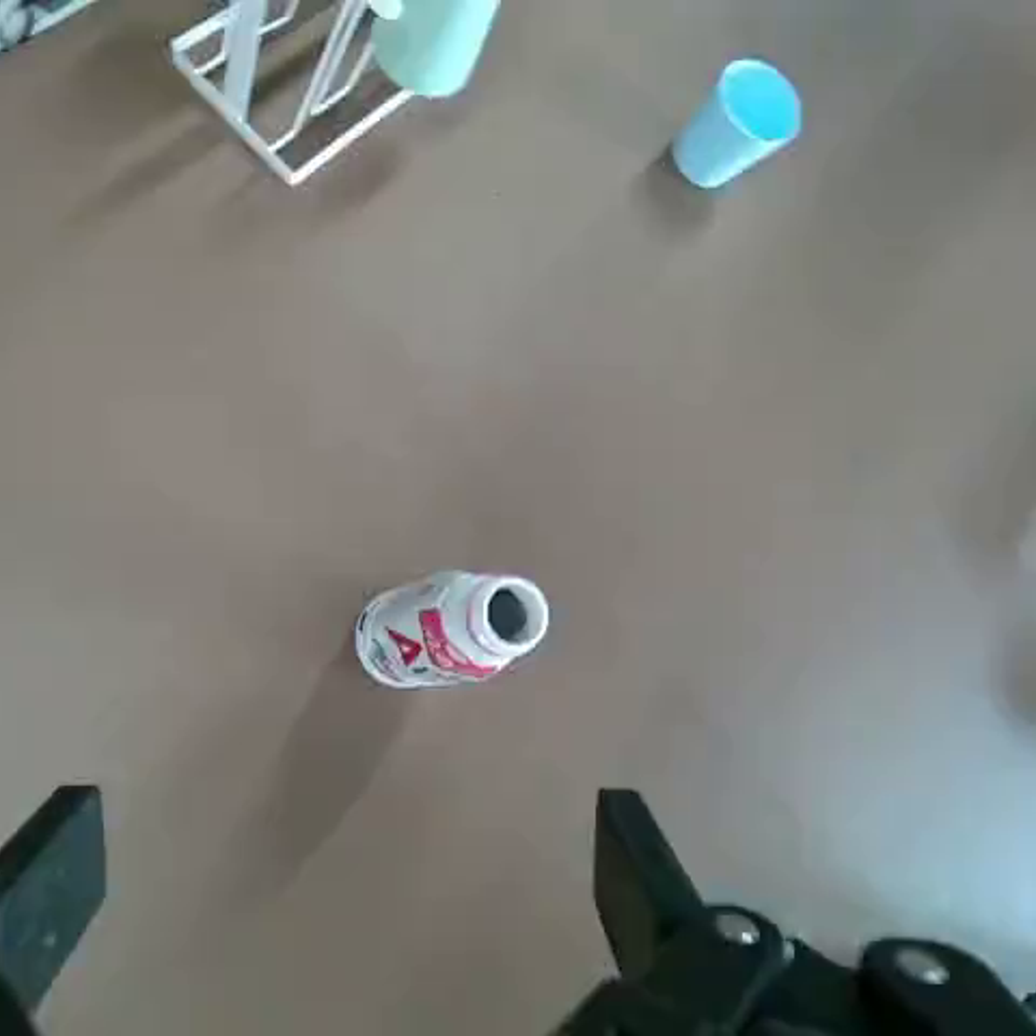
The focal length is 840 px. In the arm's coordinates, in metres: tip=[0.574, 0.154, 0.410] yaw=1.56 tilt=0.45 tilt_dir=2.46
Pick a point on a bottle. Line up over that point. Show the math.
Bottle: pixel (452, 631)
Going straight down, the gripper lands at: (216, 744)
Error right in the image ~ 0.104 m
Error up in the image ~ 0.059 m
Image right, in the arm's axes = (cos(yaw), sin(yaw)) = (cos(1.56), sin(1.56)) = (0.011, 1.000)
Image up, in the arm's axes = (-sin(yaw), cos(yaw)) = (-1.000, 0.011)
Move = error right * image right + error up * image up = 0.104 * (0.011, 1.000) + 0.059 * (-1.000, 0.011) = (-0.058, 0.105) m
Goal = tip + move = (0.574, 0.154) + (-0.058, 0.105) = (0.516, 0.259) m
Length of the move = sqrt((-0.058)**2 + 0.105**2) = 0.120 m
Lined up before the move (within 0.02 m)? 0.120 >= 0.02, so no
